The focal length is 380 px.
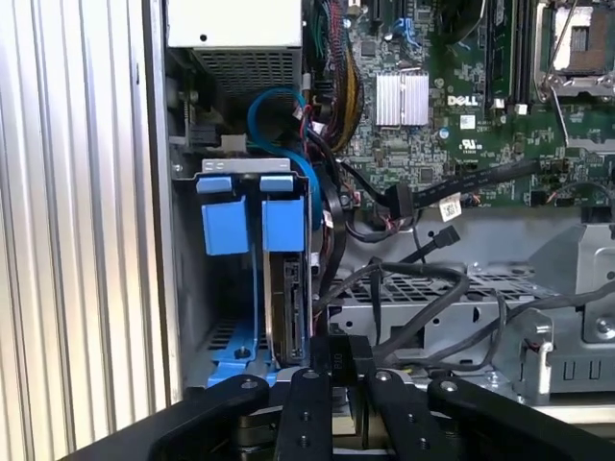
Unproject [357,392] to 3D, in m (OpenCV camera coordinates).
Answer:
(0.017, 0.052, 0.125)

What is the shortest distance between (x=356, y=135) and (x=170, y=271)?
202 millimetres

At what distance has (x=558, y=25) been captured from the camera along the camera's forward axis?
1.036 feet

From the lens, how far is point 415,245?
0.345 meters

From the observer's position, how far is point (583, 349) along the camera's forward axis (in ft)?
0.871

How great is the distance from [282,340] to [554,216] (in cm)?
29.1

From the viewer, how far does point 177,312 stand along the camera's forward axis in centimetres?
18.9

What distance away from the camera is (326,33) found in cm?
24.5

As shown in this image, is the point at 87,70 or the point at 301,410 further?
the point at 87,70

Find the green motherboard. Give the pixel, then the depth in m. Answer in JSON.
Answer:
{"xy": [461, 144], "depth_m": 0.326}

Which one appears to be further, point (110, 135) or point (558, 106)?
point (110, 135)

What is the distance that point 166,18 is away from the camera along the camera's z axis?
0.561 ft

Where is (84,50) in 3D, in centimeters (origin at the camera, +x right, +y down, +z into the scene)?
(-19.4, -16.0, 32.6)

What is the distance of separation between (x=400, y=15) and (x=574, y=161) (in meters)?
0.198

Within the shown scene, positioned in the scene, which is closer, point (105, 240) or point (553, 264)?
point (553, 264)

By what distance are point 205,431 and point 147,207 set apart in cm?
28.2

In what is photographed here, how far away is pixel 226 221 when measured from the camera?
19.1cm

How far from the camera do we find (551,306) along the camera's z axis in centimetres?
22.5
